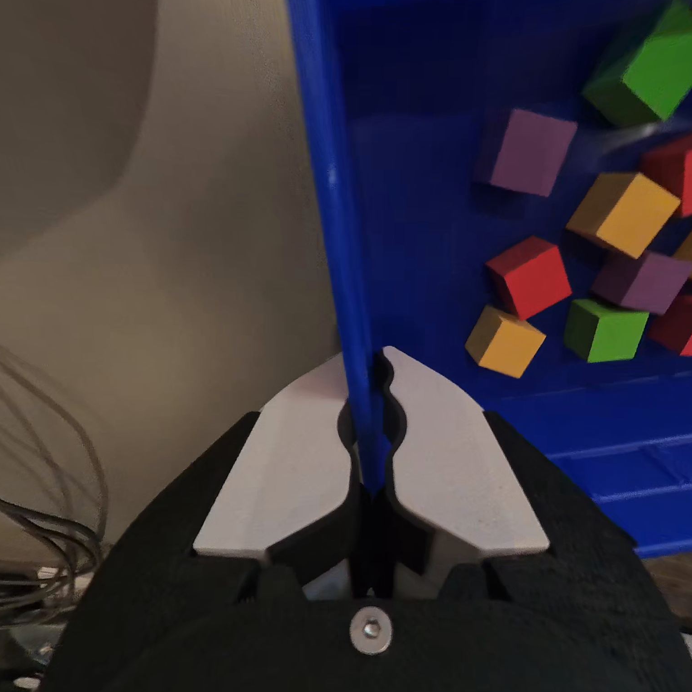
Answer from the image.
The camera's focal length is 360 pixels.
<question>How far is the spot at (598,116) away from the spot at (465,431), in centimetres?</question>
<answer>I get 14.5 cm.</answer>
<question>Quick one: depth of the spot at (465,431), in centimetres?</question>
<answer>Roughly 8.5 cm.</answer>
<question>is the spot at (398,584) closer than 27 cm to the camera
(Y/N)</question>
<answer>Y</answer>
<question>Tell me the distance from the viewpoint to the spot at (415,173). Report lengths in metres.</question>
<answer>Roughly 0.156 m.</answer>
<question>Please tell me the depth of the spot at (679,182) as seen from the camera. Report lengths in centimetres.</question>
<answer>13.6 cm or so.</answer>
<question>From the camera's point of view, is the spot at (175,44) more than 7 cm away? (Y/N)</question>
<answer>Y</answer>
